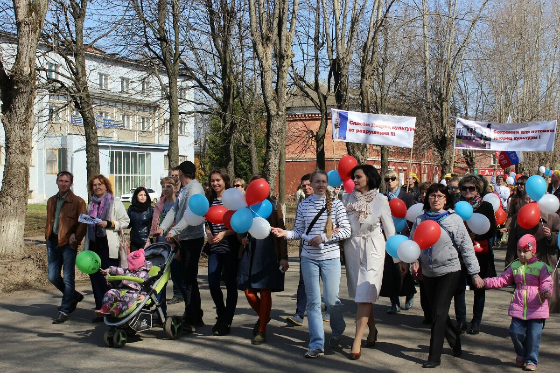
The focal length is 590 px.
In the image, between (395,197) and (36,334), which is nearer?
(36,334)

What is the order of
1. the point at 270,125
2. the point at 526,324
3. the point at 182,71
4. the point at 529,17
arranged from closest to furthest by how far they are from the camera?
the point at 526,324, the point at 270,125, the point at 182,71, the point at 529,17

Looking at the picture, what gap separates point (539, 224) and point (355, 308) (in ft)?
8.73

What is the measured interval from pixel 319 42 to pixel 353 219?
1669 centimetres

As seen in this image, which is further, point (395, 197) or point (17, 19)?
point (17, 19)

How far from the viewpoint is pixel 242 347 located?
6.30 metres

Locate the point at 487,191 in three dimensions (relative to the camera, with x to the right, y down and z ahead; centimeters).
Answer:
(287, 7, 818)

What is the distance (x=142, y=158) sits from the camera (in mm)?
54562

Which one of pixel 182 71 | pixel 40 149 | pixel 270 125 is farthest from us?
pixel 40 149

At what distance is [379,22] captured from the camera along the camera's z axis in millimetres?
16859

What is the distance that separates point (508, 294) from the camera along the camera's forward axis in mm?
9453

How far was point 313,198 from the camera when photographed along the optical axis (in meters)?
6.08

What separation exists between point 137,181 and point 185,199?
4879 centimetres

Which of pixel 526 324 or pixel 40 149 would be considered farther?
pixel 40 149

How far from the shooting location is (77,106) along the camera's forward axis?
1602cm

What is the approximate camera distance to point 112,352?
610cm

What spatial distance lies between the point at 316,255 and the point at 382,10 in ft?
43.3

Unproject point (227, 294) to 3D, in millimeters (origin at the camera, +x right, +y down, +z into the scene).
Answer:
(-591, 1233, 6734)

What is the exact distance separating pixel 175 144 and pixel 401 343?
12.4m

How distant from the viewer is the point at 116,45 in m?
17.9

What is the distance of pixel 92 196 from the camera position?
25.1 feet

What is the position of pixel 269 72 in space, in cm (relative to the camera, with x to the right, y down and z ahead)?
(-23, -251, 1300)

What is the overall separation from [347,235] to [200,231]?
2106mm
